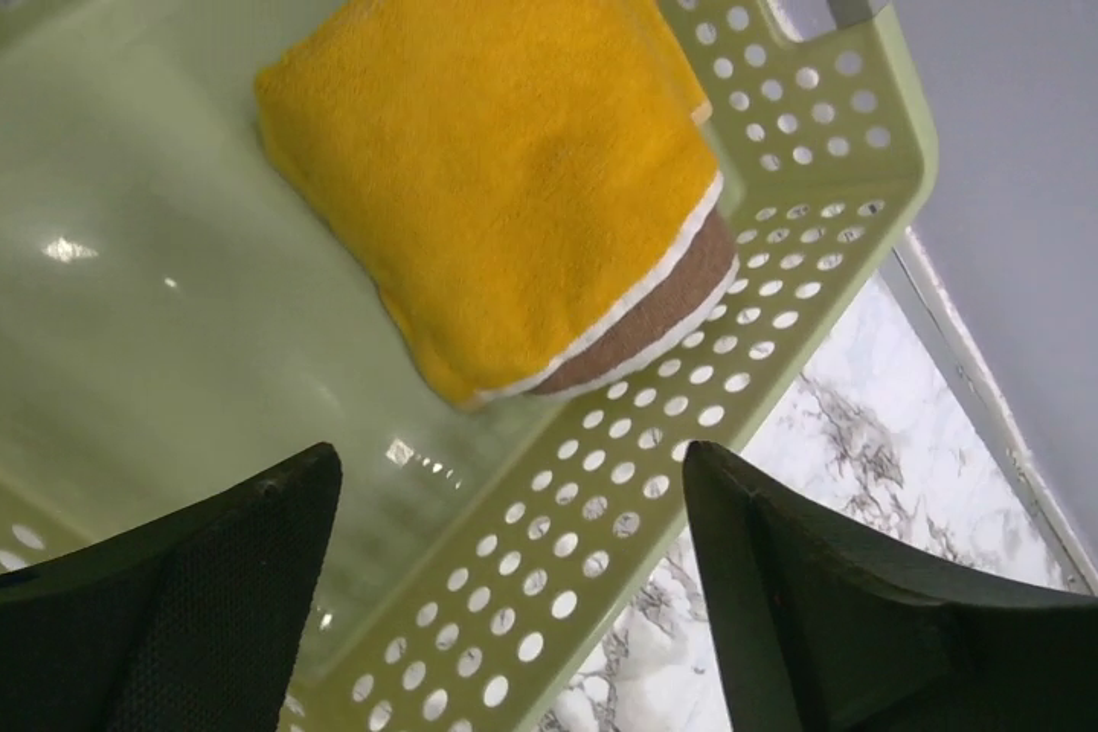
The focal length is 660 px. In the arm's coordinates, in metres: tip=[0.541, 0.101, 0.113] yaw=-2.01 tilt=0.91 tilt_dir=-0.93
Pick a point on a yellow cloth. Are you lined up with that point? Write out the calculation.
Yellow cloth: at (485, 141)
Spot straight below the gripper: (381, 406)
Error right in the image ~ 0.014 m
Error up in the image ~ 0.078 m
Image right, in the arm's axes = (cos(yaw), sin(yaw)) = (cos(-2.01), sin(-2.01)) = (-0.425, -0.905)
Image up, in the arm's axes = (-sin(yaw), cos(yaw)) = (0.905, -0.425)
Move = error right * image right + error up * image up = 0.014 * (-0.425, -0.905) + 0.078 * (0.905, -0.425) = (0.065, -0.046) m
Goal = tip + move = (0.541, 0.101) + (0.065, -0.046) = (0.606, 0.055) m
Distance to move = sqrt(0.065**2 + (-0.046)**2) = 0.080 m
Lined up (within 0.02 m)? 0.080 >= 0.02, so no
